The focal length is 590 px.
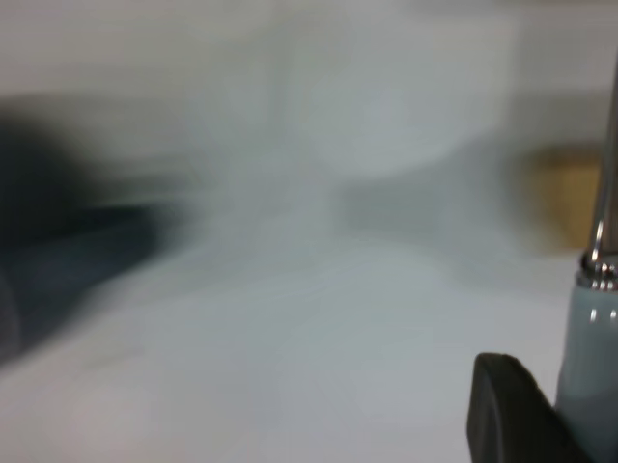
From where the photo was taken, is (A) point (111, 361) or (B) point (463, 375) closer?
(B) point (463, 375)

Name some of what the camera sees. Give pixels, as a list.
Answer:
- blue spoon (591,346)

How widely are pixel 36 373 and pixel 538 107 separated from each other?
26.3cm

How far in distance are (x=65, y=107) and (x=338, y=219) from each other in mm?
119

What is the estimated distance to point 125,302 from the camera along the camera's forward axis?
271 mm

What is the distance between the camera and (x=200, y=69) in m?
0.222

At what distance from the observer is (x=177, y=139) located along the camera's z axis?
0.770 feet

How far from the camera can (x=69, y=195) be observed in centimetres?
25.5

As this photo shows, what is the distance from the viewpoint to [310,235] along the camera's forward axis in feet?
0.784

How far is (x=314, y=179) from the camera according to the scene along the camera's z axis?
0.754 ft

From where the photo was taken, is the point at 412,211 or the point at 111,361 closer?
the point at 412,211

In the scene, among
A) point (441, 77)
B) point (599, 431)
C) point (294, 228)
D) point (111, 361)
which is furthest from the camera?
point (111, 361)

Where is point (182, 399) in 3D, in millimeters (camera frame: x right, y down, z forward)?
(-59, 79, 286)

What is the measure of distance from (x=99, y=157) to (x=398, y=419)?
17.1 centimetres

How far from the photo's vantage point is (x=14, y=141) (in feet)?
0.824

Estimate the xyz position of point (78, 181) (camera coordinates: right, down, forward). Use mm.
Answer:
(-96, -23, 252)

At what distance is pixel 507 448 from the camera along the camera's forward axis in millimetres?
88

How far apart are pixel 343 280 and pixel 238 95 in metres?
0.085
